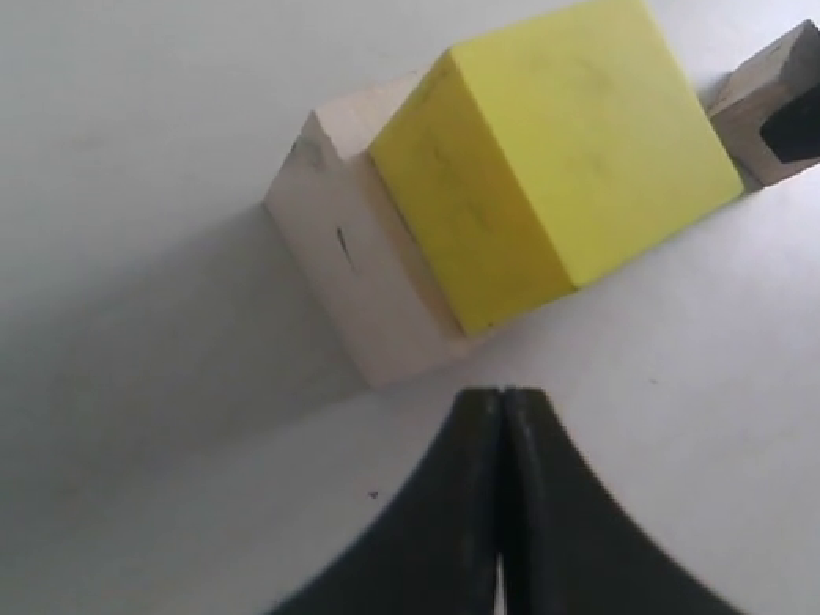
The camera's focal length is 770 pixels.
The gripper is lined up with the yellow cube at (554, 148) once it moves 1.0 cm to the right and 3.1 cm up.
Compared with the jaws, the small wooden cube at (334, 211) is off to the left.
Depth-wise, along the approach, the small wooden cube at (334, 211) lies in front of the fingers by 12.0 cm.
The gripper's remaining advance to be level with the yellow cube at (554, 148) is 6.6 cm.
